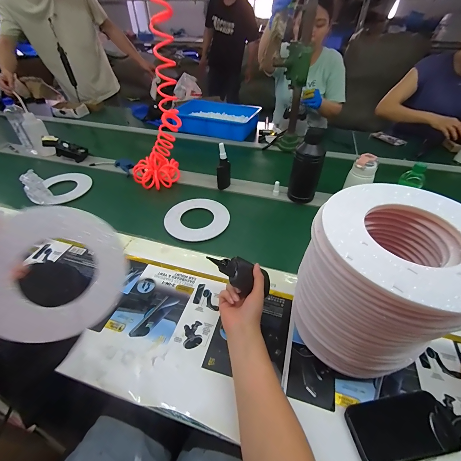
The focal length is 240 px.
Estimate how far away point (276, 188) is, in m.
0.81
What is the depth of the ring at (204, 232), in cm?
73.6
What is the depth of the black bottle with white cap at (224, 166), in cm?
81.8
